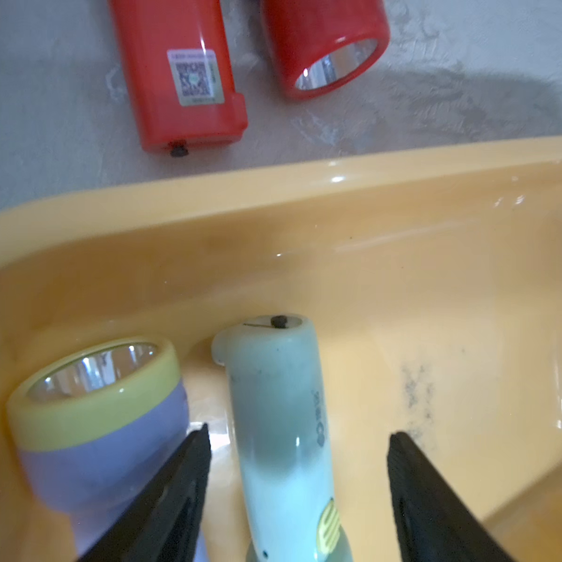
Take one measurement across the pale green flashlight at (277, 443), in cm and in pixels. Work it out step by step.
Actual size ≈ 3.2 cm
Endpoints: (237, 450), (328, 435)
Size in the image = √((328 − 237)² + (450 − 435)²) = 92 px
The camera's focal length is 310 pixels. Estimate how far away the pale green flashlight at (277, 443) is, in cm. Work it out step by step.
Depth = focal length × actual size / size in the image = 310 × 3.2 / 92 = 10.8 cm
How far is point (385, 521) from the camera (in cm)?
17.5
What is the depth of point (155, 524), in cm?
6.3
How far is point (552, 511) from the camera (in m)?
0.219
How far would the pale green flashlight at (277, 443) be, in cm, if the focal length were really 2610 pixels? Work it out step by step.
Depth = focal length × actual size / size in the image = 2610 × 3.2 / 92 = 90.8 cm
